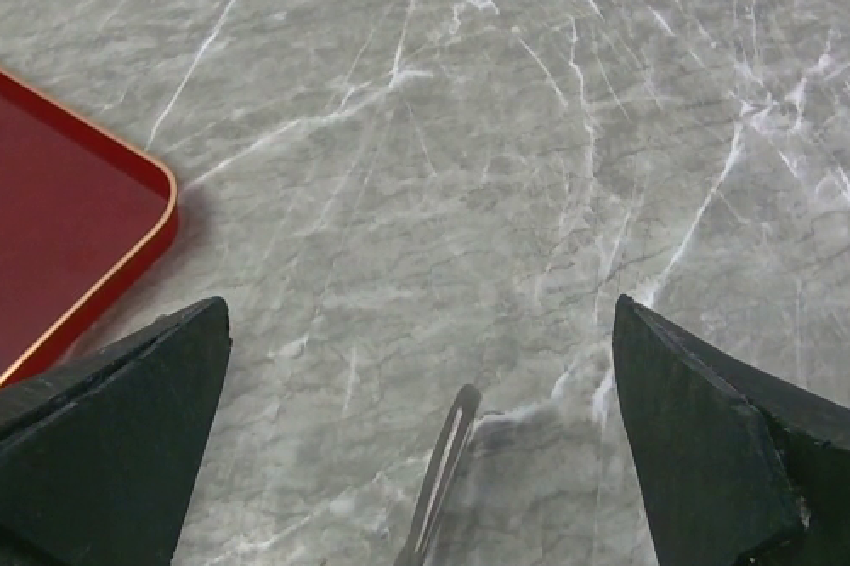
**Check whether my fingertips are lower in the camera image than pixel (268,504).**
No.

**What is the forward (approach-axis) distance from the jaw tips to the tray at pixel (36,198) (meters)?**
0.142 m.

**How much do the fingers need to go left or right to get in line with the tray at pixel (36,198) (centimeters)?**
19.6 cm to the left.

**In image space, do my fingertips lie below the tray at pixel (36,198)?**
Yes.

